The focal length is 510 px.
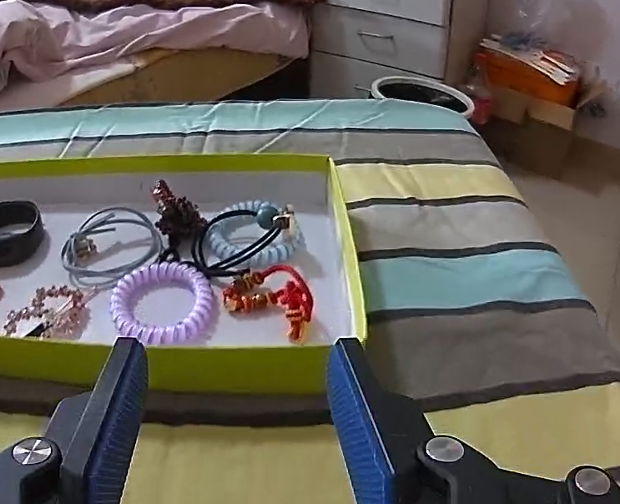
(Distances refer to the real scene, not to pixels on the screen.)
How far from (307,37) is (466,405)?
1.22 m

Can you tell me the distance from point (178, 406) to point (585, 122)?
1.60 meters

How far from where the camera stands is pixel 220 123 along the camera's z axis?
410 millimetres

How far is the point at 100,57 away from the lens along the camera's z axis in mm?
884

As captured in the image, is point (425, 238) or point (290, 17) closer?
point (425, 238)

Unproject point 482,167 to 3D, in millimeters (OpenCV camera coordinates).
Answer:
(133, -62, 373)

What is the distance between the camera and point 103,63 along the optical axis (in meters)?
0.89

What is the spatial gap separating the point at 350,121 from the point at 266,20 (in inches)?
32.79

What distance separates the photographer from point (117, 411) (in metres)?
0.09

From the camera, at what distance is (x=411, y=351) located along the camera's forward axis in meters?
0.23

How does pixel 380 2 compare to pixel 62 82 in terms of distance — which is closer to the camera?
pixel 62 82

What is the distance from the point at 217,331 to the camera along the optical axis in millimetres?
235

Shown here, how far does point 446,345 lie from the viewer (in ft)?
0.77

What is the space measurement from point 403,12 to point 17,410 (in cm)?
120.6

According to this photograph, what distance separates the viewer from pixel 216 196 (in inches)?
12.39

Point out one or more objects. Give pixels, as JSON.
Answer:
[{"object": "blue coil tie", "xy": [259, 232]}]

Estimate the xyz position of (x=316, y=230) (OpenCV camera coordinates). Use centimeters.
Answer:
(0.4, -1.2, 29.9)

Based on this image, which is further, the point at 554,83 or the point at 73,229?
the point at 554,83
